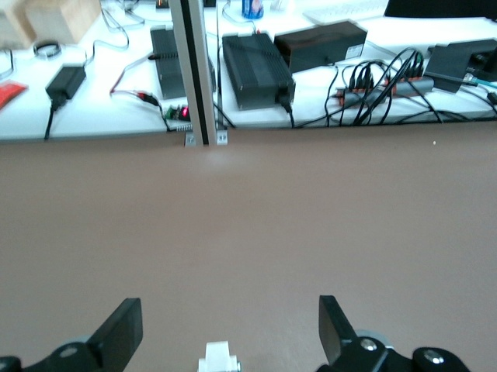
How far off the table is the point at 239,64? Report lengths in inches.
About 2.0 in
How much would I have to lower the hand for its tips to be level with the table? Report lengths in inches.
About 8.5 in
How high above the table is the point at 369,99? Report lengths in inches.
About 0.7 in
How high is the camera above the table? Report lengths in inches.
About 15.1 in
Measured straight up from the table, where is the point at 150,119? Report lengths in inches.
About 0.0 in
